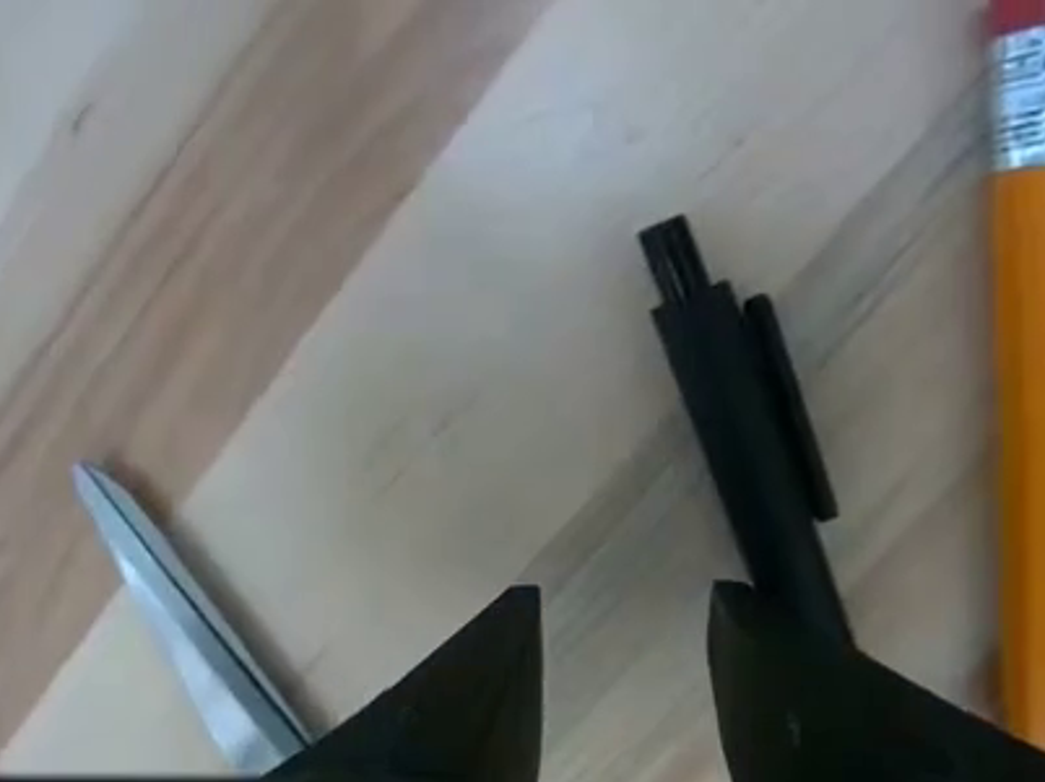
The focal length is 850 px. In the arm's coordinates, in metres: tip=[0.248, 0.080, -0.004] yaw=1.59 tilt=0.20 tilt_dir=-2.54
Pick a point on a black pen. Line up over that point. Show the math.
Black pen: at (747, 427)
Spot straight below the gripper: (635, 614)
Offset right in the picture ≈ 0.013 m
Offset up in the picture ≈ 0.026 m
Picture right, in the arm's axes = (cos(yaw), sin(yaw)) = (cos(1.59), sin(1.59)) = (-0.019, 1.000)
Picture up, in the arm's axes = (-sin(yaw), cos(yaw)) = (-1.000, -0.019)
Move = offset right · picture right + offset up · picture up = 0.013 · (-0.019, 1.000) + 0.026 · (-1.000, -0.019) = (-0.026, 0.013) m
New position = tip + move = (0.248, 0.080) + (-0.026, 0.013) = (0.222, 0.093) m
Length of the move = √((-0.026)² + 0.013²) = 0.029 m
Lined up before moving (within 0.02 m)? 0.029 ≥ 0.02, so no
